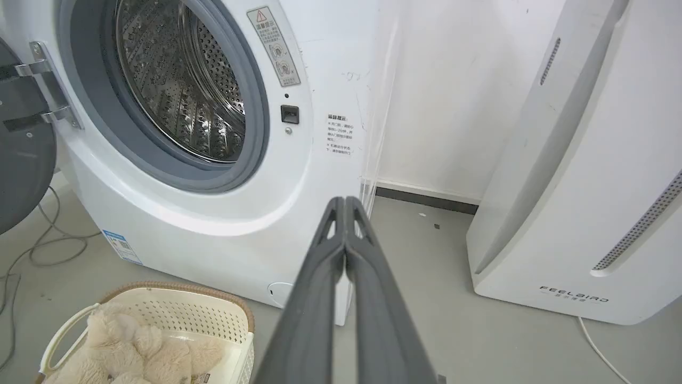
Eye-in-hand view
[request] How far is the basket located at 213,315 from me, looking through this camera, in cm?
[reply] 49.8
[request] Is point 195,251 in excess of 41 cm from the lens? Reply YES or NO.
[reply] YES
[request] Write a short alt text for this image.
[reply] A gripper pointing toward an open washing machine, with a basket on the floor and a white appliance nearby.
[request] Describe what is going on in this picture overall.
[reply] A white front-loading washing machine stands with its door open and its metal drum empty where visible. A cream basket holding something fluffy and beige sits on the grey floor in front of it, and a tall white appliance stands to the right. A dark two-fingered gripper reaches in from the bottom edge.
[request] From the camera's point of view, is point 591,277 or the toy located at 132,346 farther away?
[reply] point 591,277
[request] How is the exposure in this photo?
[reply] It is bright, with the white surfaces looking somewhat washed out.
